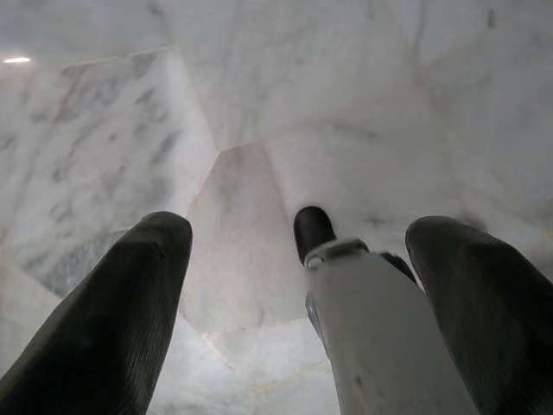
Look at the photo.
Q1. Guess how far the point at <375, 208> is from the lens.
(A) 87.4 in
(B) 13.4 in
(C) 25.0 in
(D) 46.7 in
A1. C

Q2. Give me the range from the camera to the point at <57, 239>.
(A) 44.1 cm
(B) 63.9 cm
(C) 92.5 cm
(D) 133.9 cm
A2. B

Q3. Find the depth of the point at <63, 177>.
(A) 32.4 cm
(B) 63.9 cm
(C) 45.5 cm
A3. B

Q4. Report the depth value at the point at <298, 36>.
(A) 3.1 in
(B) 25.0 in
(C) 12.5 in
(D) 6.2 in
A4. B

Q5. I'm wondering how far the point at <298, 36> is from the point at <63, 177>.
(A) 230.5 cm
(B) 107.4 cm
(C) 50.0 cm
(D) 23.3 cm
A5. C

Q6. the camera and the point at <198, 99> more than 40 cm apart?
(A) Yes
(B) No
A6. A

